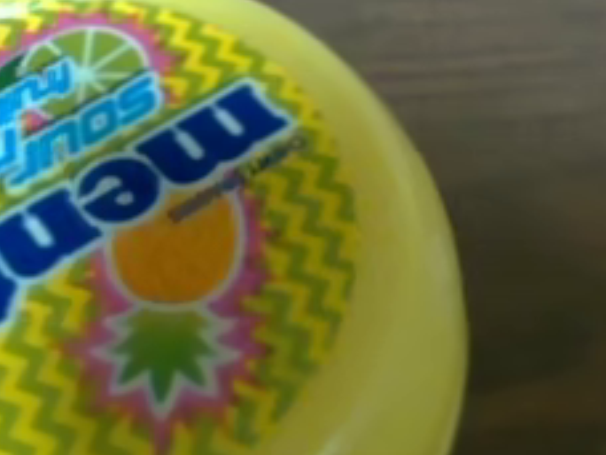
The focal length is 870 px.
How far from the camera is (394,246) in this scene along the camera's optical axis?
2.21 inches

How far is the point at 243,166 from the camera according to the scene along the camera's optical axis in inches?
2.17

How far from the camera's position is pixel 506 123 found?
0.596 feet

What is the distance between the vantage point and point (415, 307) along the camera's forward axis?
0.056 meters

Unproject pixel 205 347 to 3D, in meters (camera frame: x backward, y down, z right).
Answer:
(-0.049, 0.007, -0.006)

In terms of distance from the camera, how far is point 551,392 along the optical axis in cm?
14.8

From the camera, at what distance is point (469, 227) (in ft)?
0.546

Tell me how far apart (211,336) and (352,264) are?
0.034 ft

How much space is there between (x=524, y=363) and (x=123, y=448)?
0.115 m

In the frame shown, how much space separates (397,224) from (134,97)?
1.9 centimetres

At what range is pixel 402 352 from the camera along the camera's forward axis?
54 mm

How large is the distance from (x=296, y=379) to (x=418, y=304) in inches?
0.41

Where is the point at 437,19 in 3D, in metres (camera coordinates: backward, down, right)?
(-0.198, -0.046, 0.029)

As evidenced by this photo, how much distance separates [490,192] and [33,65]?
12.6 cm

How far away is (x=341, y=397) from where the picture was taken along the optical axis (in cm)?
5.1

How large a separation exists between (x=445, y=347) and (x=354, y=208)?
0.036ft

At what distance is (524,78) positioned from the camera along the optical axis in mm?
189

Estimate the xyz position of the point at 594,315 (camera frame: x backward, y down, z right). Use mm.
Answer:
(-157, 16, 51)
